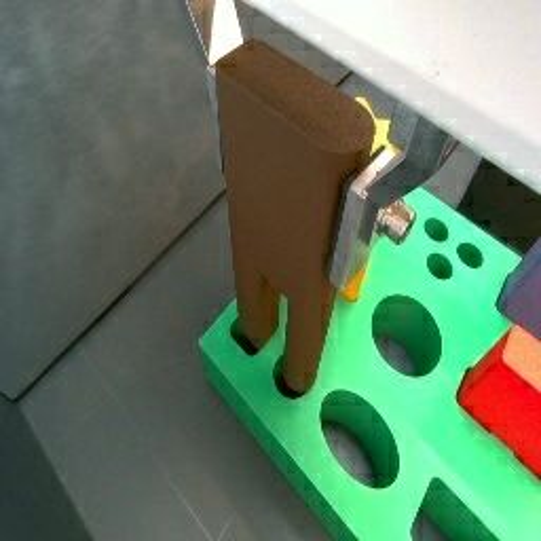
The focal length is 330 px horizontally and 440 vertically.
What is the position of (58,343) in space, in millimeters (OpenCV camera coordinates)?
(-177, 46, 282)

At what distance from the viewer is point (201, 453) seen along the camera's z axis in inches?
10.05

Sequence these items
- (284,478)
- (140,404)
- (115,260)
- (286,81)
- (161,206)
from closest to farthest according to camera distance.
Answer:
1. (286,81)
2. (284,478)
3. (140,404)
4. (115,260)
5. (161,206)

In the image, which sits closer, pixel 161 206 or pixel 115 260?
pixel 115 260

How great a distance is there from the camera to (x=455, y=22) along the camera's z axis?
0.07 m

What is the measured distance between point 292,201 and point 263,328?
11.2 cm

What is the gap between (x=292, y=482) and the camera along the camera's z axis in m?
0.24

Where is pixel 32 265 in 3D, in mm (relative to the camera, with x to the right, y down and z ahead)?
(-191, -5, 270)

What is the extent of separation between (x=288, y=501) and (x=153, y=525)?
0.319 feet

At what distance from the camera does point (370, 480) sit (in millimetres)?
247

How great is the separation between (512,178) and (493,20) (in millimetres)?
334

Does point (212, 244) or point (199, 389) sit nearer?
point (199, 389)

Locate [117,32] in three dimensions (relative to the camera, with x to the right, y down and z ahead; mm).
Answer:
(-137, -168, 305)

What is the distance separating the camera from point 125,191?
1.025 ft

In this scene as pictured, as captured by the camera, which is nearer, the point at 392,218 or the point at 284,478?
the point at 392,218

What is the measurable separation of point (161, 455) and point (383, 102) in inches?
17.45

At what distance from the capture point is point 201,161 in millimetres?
358

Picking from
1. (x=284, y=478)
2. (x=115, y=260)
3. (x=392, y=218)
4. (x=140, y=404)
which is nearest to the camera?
(x=392, y=218)

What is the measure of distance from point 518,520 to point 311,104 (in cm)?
21.6

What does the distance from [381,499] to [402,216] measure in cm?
15.3

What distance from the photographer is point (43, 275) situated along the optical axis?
275mm

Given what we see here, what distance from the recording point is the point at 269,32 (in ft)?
1.34

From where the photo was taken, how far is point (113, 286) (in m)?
0.31
